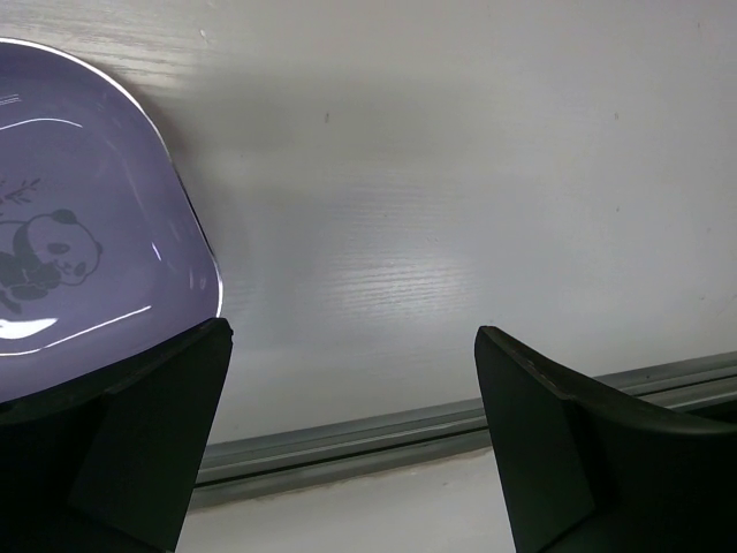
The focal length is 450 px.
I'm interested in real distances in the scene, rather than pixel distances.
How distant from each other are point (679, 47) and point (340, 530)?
0.386 metres

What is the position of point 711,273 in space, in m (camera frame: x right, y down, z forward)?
(0.278, -0.006, 0.363)

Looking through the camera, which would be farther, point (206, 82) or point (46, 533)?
point (206, 82)

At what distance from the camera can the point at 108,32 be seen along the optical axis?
0.181m

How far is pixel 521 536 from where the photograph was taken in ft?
0.342

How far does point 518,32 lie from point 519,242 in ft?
0.390

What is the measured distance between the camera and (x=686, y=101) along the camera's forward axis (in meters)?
0.293

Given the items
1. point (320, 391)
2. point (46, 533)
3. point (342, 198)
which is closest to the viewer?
point (46, 533)

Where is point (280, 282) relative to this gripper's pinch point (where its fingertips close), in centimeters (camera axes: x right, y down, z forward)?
(-4.1, -1.5, 9.4)

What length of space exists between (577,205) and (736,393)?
0.310 metres

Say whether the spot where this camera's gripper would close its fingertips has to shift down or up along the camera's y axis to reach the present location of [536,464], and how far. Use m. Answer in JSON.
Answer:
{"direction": "down", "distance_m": 0.022}

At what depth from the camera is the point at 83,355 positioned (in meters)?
0.221

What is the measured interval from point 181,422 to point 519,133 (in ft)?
0.762

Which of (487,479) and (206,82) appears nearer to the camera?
(206,82)

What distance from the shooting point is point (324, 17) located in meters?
0.205

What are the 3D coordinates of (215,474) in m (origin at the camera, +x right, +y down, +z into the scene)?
(-0.095, 0.120, 0.279)

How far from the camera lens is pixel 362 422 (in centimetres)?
29.7

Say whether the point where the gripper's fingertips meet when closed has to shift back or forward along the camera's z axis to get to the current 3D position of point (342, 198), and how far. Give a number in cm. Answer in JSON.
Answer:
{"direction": "forward", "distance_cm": 8.9}

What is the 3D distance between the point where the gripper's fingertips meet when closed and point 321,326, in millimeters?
114

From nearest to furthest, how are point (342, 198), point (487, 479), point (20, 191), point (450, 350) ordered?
point (20, 191) → point (342, 198) → point (450, 350) → point (487, 479)

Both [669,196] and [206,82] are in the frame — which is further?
[669,196]

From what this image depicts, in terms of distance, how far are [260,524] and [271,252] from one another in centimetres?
18.2

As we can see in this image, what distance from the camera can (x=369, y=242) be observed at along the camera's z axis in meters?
0.252

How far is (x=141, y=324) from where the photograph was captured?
22.2 centimetres

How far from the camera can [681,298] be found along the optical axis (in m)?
0.362

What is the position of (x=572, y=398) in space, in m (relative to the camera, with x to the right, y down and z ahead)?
(0.038, 0.022, 0.083)
